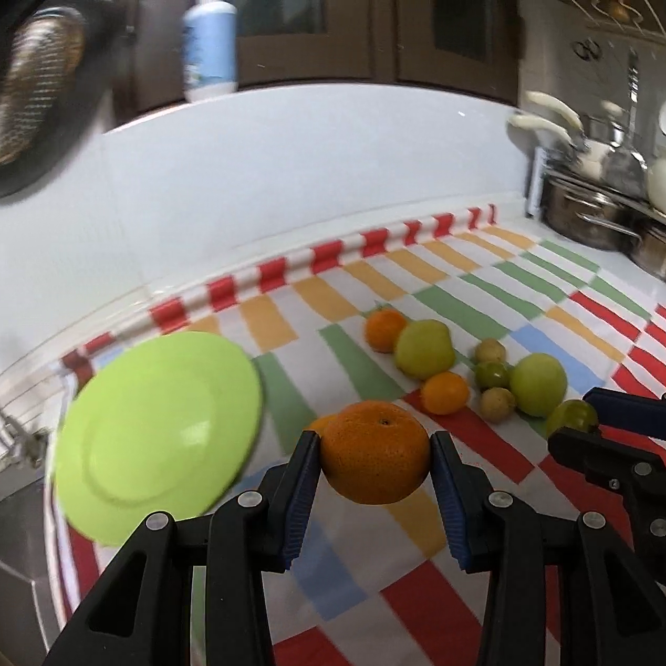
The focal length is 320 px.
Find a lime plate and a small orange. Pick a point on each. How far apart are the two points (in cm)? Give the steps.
Lime plate: at (158, 436), depth ≈ 21.5 cm
Small orange: at (445, 393), depth ≈ 22.2 cm
Gap across the image ≈ 23.0 cm
Depth gap = 22.2 − 21.5 = 0.7 cm
Straight-line distance = √(gap across the image² + depth gap²) = √(23.0² + 0.7²) = 23.0 cm
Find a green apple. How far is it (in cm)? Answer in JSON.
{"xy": [539, 385], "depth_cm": 21.1}
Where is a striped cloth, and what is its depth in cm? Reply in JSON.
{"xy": [431, 589], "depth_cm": 14.3}
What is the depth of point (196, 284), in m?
0.321
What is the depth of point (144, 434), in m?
0.214
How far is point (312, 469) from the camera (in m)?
0.102
